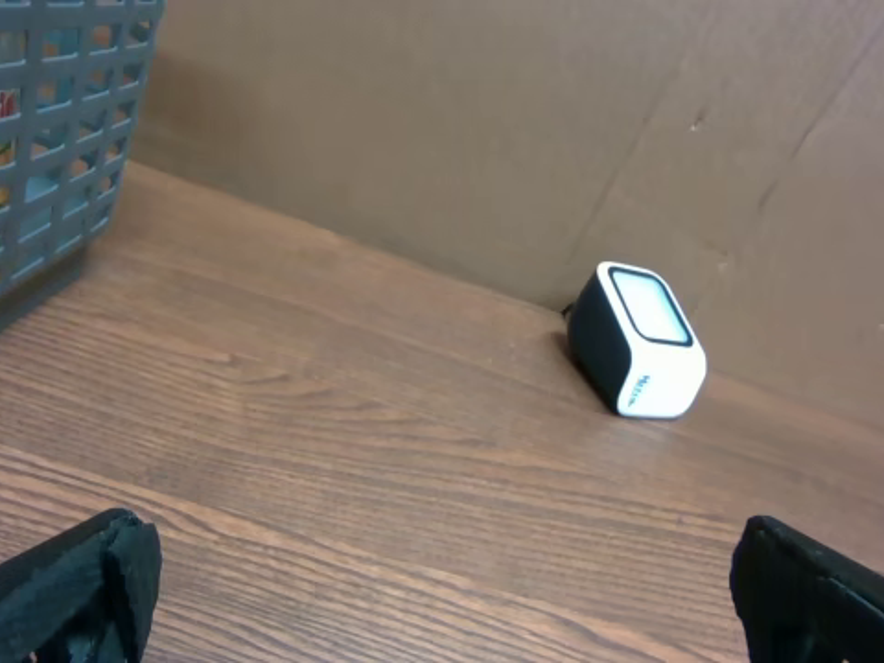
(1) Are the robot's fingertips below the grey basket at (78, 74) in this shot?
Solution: Yes.
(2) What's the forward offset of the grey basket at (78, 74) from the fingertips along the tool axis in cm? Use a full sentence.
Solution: Along the tool axis, the grey basket sits beyond the tool tip by 23.4 centimeters.
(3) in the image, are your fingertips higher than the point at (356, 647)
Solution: Yes.
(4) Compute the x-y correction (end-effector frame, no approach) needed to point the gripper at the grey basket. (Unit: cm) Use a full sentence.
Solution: To center the grey basket on the tool axis, the gripper moves 16.8 centimeters to the left and 5.9 centimeters up.
